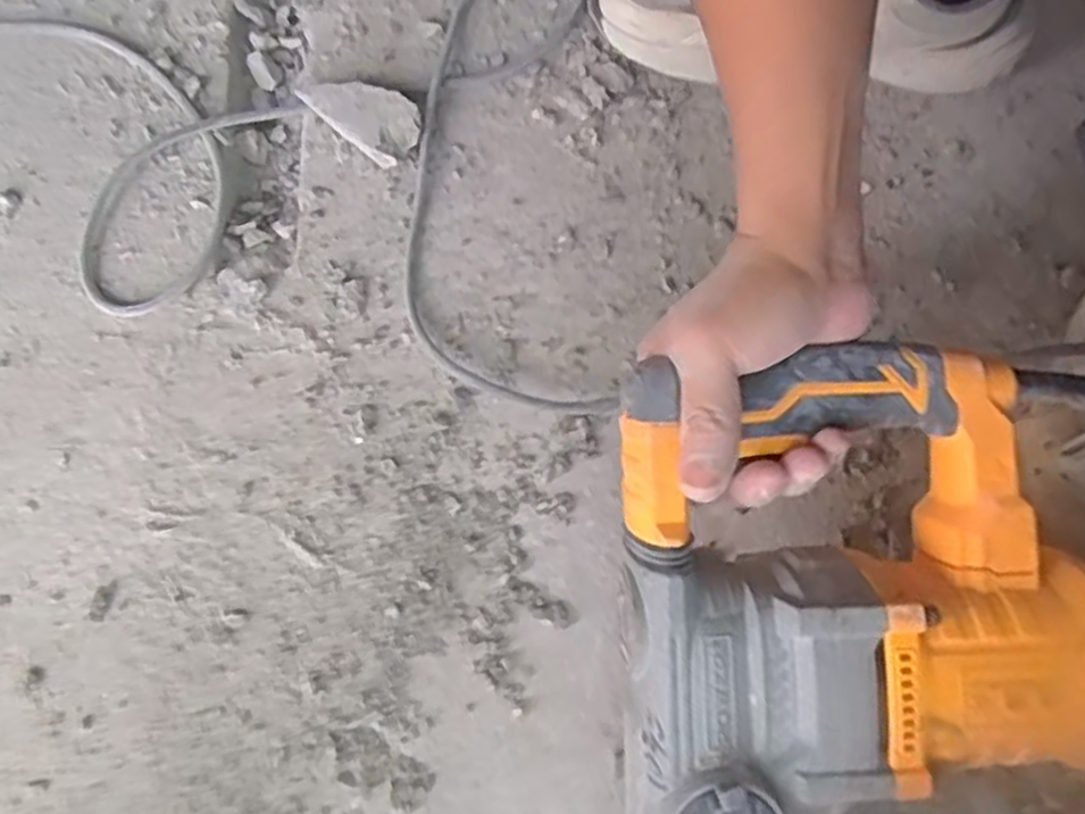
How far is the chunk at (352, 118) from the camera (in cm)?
58.5
